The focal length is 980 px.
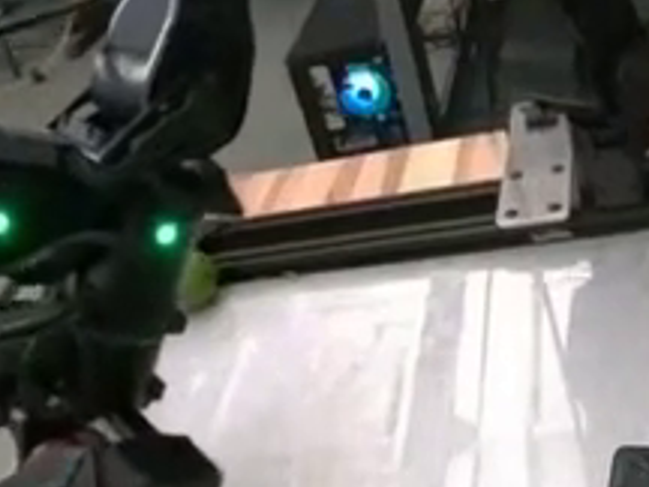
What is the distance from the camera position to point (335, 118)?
2.389 meters

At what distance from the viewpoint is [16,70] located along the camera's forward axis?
4.723 meters

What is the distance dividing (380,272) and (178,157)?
29.6 cm

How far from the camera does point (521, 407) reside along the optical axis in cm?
56.6

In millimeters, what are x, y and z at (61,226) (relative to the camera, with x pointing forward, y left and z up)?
(440, 121, 7)

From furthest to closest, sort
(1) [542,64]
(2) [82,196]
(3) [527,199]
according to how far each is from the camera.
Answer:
(3) [527,199] > (1) [542,64] > (2) [82,196]

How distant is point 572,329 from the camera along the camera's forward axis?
61.1 centimetres

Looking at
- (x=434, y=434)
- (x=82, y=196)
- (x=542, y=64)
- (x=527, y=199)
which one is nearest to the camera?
(x=82, y=196)

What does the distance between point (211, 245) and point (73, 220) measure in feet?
1.229

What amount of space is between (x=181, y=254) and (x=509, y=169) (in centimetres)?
35.7

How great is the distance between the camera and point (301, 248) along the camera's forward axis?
2.529 feet

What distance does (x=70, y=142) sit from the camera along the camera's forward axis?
0.443m

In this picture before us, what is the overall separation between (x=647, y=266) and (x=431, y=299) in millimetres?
142

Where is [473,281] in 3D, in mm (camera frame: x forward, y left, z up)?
(686, -102, -27)

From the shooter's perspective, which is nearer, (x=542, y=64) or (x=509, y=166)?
(x=542, y=64)

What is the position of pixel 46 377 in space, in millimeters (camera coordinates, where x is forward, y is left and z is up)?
(454, 133, -64)

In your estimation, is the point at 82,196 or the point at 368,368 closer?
the point at 82,196

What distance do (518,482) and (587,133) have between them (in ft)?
0.848

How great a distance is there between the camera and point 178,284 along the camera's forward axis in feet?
1.602

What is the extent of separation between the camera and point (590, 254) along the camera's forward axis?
0.674 meters

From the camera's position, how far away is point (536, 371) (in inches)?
23.16

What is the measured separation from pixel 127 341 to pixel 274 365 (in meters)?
0.206
